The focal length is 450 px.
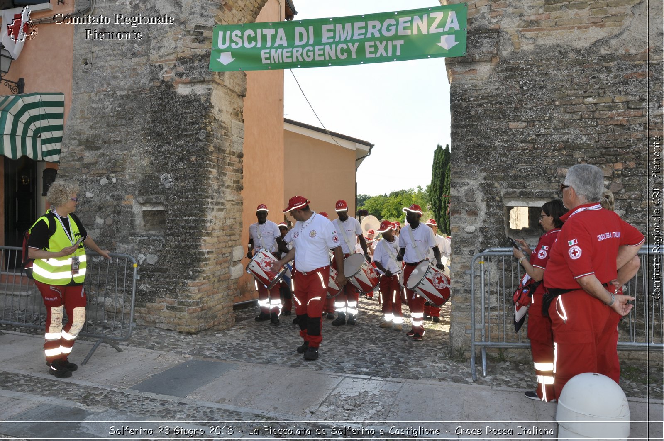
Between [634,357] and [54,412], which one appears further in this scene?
[634,357]

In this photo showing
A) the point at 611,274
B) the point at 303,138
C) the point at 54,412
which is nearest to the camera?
the point at 611,274

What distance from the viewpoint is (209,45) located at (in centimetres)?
618

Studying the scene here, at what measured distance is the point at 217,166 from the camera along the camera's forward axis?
6.28 metres

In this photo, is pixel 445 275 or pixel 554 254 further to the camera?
pixel 445 275

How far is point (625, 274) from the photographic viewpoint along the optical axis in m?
3.27

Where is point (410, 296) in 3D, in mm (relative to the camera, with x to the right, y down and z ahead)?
(1075, 1033, 6133)

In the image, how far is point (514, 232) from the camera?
512 centimetres

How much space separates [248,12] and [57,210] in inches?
160

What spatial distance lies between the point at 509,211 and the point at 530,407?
7.17 feet

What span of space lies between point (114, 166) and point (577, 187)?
19.6 feet

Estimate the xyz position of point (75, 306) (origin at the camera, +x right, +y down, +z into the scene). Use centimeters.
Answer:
(-266, 90, 466)

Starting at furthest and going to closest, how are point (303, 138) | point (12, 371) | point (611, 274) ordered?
point (303, 138), point (12, 371), point (611, 274)

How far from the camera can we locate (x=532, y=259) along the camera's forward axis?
402cm

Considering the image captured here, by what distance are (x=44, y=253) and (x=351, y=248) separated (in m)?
4.33

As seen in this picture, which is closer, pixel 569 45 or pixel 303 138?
pixel 569 45

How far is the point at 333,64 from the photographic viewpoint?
5.52 meters

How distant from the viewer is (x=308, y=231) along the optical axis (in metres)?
5.26

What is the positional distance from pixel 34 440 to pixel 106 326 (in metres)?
3.16

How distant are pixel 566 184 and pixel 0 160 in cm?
876

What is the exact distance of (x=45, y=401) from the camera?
391cm

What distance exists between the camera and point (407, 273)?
628cm

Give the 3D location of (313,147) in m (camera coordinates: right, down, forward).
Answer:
(-0.68, -2.64, 16.12)
